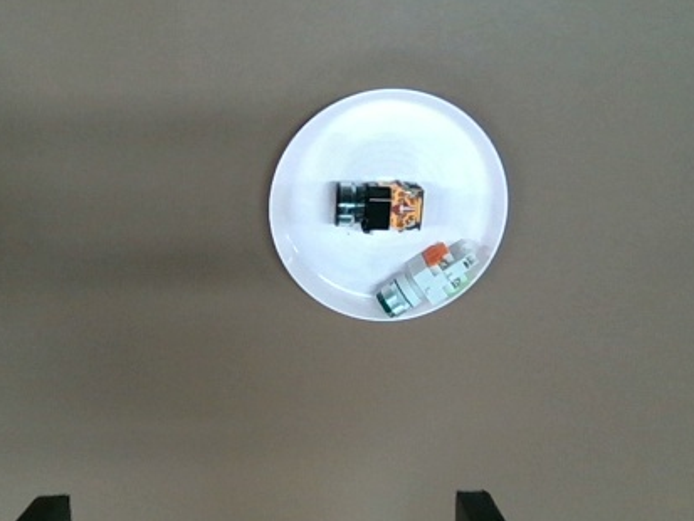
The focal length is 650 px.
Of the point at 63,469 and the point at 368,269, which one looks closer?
the point at 368,269

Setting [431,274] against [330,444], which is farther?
[330,444]

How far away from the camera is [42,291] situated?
0.534 meters

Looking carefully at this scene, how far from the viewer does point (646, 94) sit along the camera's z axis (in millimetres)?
506

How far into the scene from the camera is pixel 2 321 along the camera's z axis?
21.29 inches

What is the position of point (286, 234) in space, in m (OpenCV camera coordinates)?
(-0.049, -0.021, 0.519)

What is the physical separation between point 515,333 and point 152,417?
0.329 metres

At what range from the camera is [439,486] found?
0.611m

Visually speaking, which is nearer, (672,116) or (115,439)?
(672,116)

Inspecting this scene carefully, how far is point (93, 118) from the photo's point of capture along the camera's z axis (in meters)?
0.492

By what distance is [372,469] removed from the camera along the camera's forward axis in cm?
60.2

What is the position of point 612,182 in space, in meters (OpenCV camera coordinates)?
(0.209, -0.061, 0.526)

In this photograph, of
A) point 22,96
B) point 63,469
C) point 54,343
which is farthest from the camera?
point 63,469

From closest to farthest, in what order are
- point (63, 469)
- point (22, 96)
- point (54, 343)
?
point (22, 96)
point (54, 343)
point (63, 469)

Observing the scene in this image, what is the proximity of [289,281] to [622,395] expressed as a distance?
0.312m

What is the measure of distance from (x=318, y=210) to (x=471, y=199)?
0.397ft

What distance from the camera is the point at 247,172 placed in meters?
0.511

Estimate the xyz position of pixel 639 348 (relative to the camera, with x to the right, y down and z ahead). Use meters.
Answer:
(0.251, 0.076, 0.574)

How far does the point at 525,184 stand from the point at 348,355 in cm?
20.3

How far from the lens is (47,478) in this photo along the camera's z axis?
1.942 ft

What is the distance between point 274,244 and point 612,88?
0.286 m

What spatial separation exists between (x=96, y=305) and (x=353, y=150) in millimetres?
252

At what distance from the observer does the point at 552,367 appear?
57.6 cm
